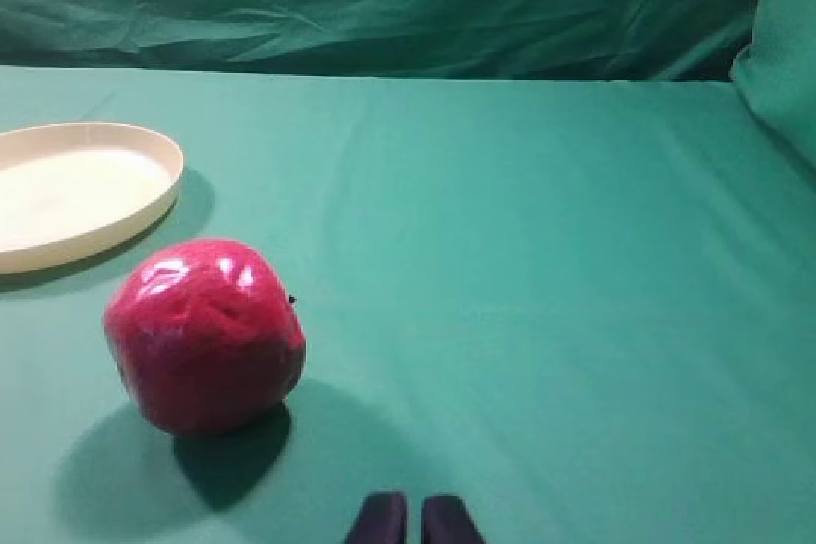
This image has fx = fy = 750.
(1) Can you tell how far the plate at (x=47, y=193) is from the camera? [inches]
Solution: 20.0 inches.
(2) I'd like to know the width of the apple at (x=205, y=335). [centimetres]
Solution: Just about 7.1 centimetres.
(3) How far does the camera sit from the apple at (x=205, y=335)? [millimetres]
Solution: Depth: 275 millimetres.
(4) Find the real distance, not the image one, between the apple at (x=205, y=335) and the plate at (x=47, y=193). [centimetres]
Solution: Roughly 30.2 centimetres.
